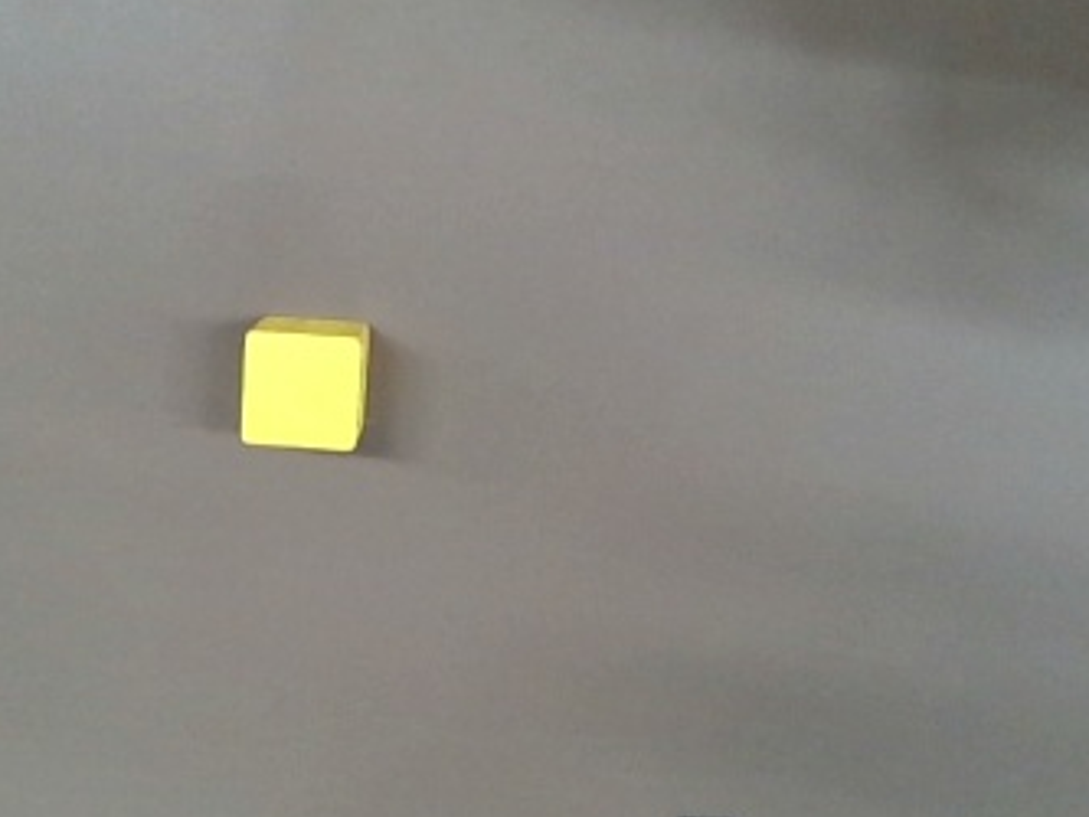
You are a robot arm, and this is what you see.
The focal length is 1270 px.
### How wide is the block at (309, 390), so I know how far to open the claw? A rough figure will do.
roughly 5 centimeters

